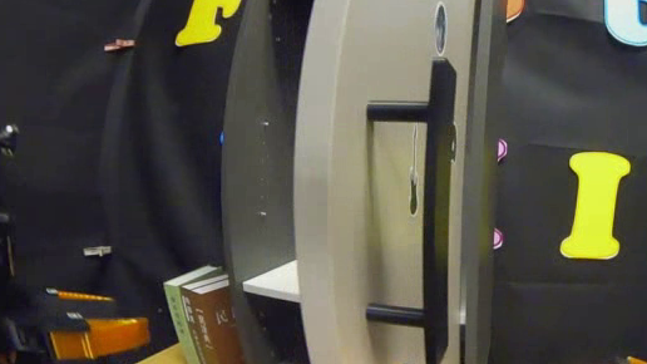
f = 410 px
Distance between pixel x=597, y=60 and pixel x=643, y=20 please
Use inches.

8 inches

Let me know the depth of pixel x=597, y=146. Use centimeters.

77 centimeters

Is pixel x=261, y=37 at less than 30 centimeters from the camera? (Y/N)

N

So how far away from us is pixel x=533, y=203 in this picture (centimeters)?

84 centimeters

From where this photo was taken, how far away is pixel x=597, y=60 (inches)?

30 inches

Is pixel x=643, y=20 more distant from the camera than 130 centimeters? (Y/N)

N

